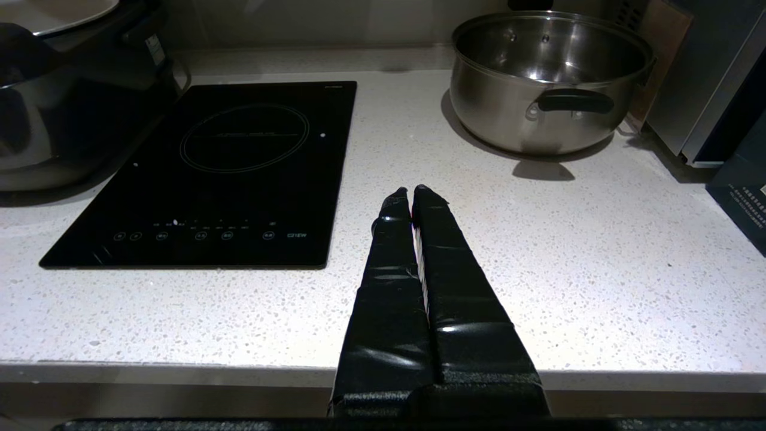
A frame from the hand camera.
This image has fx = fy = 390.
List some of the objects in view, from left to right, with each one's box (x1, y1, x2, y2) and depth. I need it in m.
1. black induction cooktop: [40, 81, 356, 268], 0.504 m
2. stainless steel pot: [450, 11, 654, 155], 0.432 m
3. wooden cutting board: [626, 0, 693, 131], 0.494 m
4. silver microwave oven: [647, 0, 766, 168], 0.423 m

